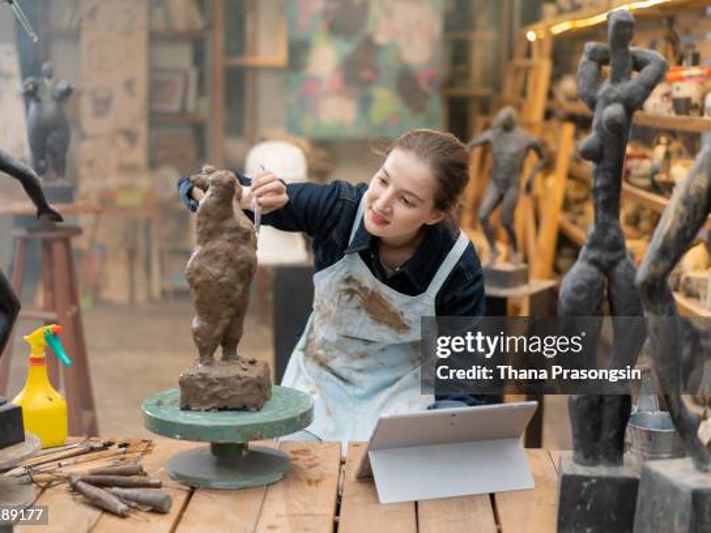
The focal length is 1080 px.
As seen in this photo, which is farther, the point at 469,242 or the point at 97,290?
the point at 97,290

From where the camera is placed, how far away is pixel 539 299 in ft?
15.2

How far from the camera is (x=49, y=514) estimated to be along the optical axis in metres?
1.95

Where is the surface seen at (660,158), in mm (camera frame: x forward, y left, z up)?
(4445, -1251, 442)

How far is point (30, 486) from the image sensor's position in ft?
6.70

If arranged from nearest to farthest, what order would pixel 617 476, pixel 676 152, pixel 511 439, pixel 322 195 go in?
pixel 617 476 → pixel 511 439 → pixel 322 195 → pixel 676 152

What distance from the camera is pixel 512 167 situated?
470 centimetres

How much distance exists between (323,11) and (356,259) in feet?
13.6

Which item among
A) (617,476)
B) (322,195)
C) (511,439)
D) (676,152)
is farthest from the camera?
(676,152)

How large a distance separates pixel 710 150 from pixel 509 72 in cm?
586

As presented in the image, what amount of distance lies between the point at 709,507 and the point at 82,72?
5.93m

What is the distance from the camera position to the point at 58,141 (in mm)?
4235

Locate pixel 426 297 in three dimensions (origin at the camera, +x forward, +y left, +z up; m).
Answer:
(2.70, -0.18, -0.08)

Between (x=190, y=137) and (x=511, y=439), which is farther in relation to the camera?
(x=190, y=137)

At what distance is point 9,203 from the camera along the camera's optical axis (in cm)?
398

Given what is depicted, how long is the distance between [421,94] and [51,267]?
3326 mm

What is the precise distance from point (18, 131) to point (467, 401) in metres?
3.32

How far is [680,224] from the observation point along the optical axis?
1714mm

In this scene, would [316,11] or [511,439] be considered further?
[316,11]

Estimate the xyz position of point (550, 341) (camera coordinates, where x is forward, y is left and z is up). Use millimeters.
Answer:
(1919, -346, -133)

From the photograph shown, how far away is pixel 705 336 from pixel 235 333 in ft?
3.10

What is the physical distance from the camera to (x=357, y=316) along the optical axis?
2.75m

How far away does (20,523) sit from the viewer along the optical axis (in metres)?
1.91
